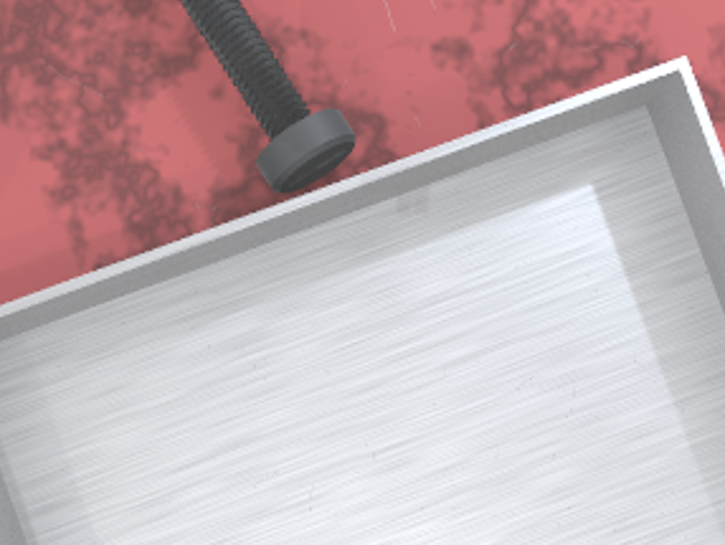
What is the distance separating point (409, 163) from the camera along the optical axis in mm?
313

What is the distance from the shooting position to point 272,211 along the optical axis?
313mm

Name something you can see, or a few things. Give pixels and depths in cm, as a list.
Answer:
- tray (409, 449): 34.3 cm
- bolt (247, 59): 33.7 cm

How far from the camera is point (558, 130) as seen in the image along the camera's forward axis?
13.48 inches

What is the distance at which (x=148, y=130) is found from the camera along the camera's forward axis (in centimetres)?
36.5

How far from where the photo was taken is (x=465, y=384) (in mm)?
345

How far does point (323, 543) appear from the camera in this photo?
1.116 feet

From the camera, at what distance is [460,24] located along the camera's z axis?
36.5 cm

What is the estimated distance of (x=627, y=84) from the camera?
313 millimetres
